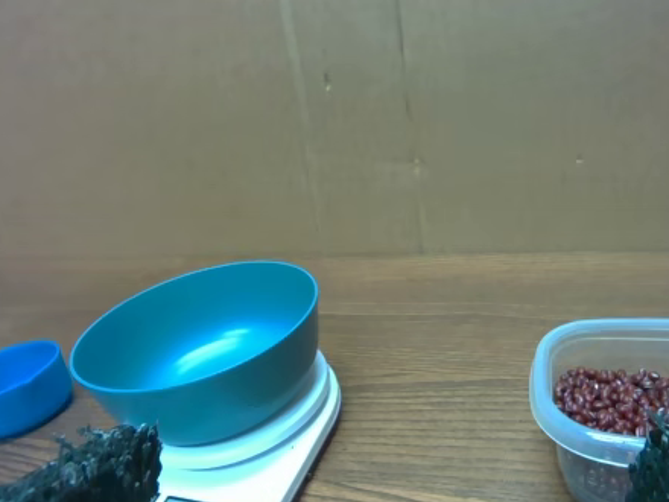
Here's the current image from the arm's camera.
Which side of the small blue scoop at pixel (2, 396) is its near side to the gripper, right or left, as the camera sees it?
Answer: Right
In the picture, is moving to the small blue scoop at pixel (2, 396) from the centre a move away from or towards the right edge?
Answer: Away from
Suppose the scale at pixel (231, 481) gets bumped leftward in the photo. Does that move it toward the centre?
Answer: No
